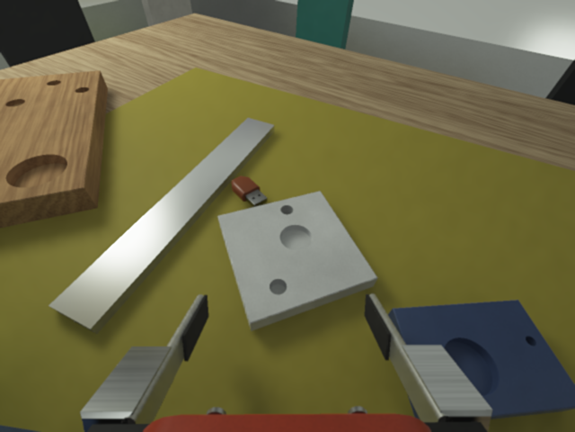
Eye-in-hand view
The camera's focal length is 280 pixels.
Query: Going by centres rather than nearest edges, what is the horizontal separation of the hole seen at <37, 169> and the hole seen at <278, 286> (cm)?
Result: 19.3
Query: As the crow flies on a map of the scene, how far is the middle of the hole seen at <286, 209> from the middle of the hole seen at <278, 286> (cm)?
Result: 6.0
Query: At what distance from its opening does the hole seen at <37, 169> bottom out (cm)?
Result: 0.9
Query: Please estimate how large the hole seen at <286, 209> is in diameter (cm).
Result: 0.9
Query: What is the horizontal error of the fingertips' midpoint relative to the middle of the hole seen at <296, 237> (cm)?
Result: 5.3
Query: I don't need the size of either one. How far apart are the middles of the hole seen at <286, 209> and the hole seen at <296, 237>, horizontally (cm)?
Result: 2.5
